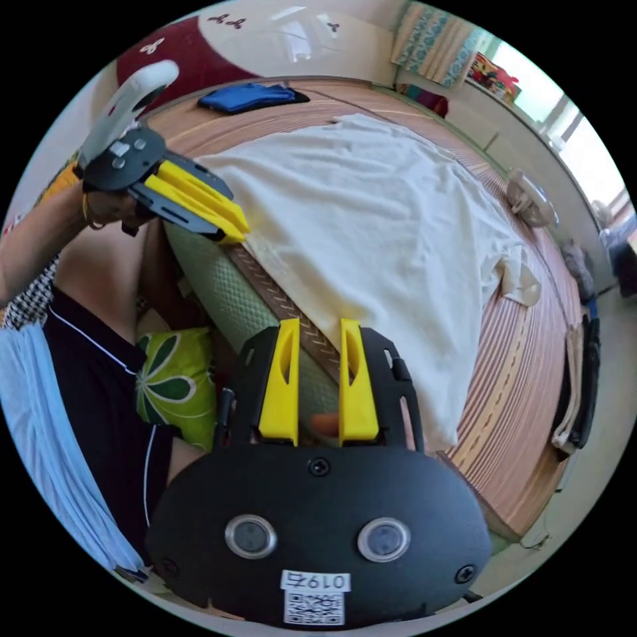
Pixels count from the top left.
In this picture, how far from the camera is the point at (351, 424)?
Roughly 2.4 inches from the viewpoint.
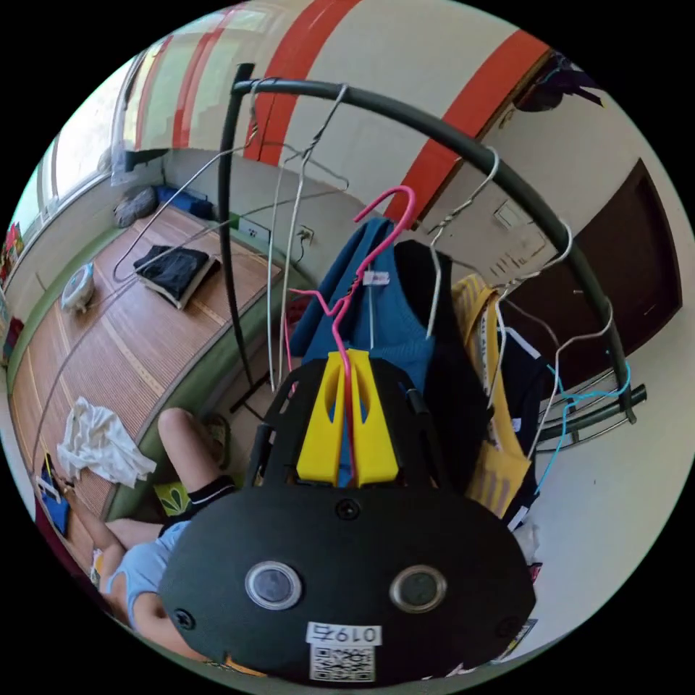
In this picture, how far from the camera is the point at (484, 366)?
Roughly 7.4 inches from the viewpoint.
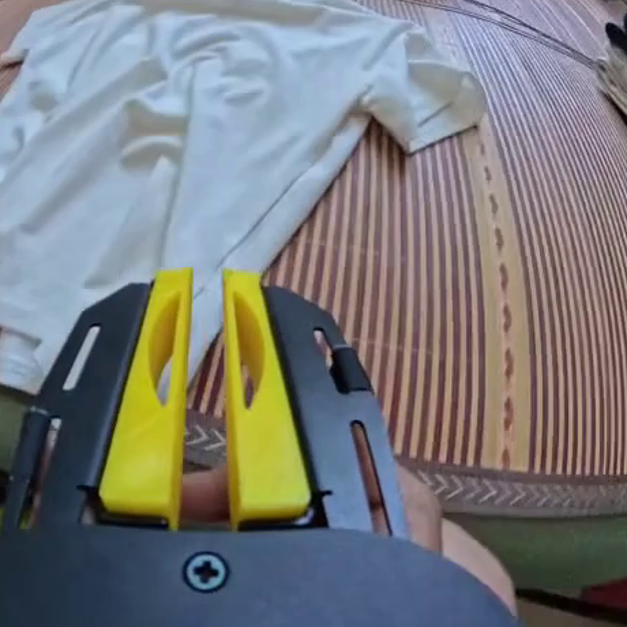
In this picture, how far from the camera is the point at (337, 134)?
Roughly 14.4 inches from the viewpoint.
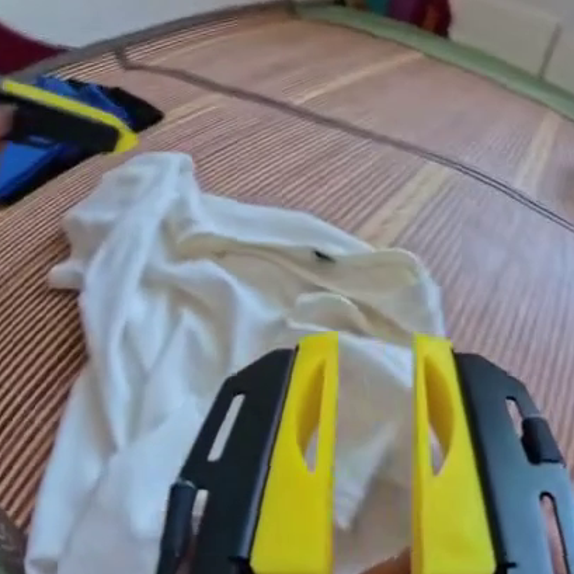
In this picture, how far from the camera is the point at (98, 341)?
Roughly 12.8 inches from the viewpoint.
